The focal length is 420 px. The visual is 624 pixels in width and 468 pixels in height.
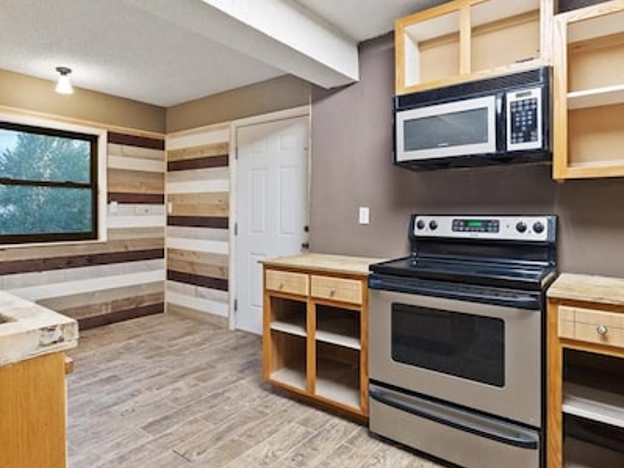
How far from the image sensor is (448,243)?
8.36ft

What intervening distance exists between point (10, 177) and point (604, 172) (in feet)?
13.7

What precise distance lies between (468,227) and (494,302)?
637 millimetres

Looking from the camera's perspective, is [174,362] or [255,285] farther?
[255,285]

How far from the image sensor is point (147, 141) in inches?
172

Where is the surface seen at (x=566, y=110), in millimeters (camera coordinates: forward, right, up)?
(2059, 1160, 576)

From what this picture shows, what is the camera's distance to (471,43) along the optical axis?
2437 mm

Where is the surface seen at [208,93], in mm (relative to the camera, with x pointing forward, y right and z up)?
(4073, -1062, 1433)

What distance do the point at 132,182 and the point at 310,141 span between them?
7.17 ft

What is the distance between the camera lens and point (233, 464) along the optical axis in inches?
78.6

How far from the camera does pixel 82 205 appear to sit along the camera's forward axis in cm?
389

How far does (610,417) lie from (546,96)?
135 cm

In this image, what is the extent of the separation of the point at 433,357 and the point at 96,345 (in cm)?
287

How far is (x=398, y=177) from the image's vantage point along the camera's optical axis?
108 inches

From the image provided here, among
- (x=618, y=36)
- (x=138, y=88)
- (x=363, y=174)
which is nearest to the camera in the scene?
(x=618, y=36)

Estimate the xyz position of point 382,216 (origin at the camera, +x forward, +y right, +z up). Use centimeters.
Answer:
(282, 45, 12)

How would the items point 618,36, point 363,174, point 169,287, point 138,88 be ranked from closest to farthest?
1. point 618,36
2. point 363,174
3. point 138,88
4. point 169,287

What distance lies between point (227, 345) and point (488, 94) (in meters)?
2.76

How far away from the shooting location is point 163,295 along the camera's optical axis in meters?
4.59

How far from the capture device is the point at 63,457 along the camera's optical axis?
769 millimetres

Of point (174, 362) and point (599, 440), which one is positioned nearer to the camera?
point (599, 440)

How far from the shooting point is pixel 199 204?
429cm

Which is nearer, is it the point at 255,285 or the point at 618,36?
the point at 618,36
